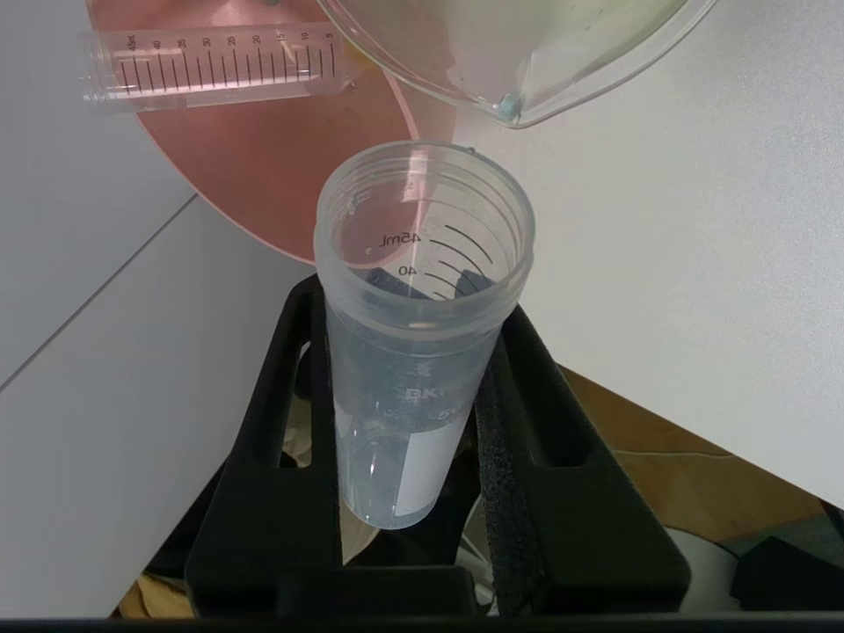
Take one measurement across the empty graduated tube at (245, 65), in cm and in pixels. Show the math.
Real size ~ 10.7 cm
Edges: (85, 73), (358, 61)
Size in pixels = sqrt((358 - 85)**2 + (73 - 61)**2) = 273 px
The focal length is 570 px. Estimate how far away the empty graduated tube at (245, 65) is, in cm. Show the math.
Distance = focal length * real size / size in pixels = 570 * 10.7 / 273 = 22.3 cm
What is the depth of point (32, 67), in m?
0.271
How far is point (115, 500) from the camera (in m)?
0.509
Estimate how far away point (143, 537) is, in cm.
58.8
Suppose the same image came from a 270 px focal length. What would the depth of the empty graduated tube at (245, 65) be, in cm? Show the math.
Distance = focal length * real size / size in pixels = 270 * 10.7 / 273 = 10.6 cm
